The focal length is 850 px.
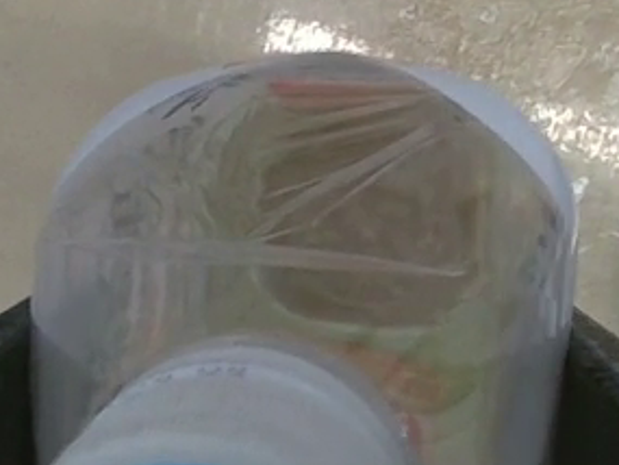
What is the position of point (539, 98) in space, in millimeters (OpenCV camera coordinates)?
(75, -43, 268)

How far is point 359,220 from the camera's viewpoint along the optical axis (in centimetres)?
10.5

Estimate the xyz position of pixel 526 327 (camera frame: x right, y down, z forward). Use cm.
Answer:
(2.8, 1.2, 10.9)

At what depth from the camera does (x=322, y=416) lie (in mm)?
79

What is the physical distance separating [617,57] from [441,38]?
0.057 m

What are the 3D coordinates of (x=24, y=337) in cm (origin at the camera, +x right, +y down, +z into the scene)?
(-3.8, 1.4, 11.7)

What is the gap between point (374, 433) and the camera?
3.30 inches

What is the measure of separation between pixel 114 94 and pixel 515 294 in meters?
0.210

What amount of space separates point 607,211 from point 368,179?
186 mm

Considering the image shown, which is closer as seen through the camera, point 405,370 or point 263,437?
point 263,437

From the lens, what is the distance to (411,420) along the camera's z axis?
0.101 metres

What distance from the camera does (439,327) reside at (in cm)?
10.3

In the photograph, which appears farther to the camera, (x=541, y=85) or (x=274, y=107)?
(x=541, y=85)

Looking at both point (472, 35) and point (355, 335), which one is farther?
point (472, 35)

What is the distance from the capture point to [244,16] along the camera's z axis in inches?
10.96

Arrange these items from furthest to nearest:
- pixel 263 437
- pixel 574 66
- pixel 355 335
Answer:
pixel 574 66
pixel 355 335
pixel 263 437

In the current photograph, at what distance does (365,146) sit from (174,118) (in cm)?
2.6

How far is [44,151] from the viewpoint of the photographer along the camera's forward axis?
29.3 centimetres

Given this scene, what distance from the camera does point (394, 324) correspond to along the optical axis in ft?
0.336

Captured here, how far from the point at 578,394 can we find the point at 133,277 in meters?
0.057

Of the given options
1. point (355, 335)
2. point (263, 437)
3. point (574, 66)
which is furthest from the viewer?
point (574, 66)

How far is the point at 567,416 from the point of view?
0.356 feet
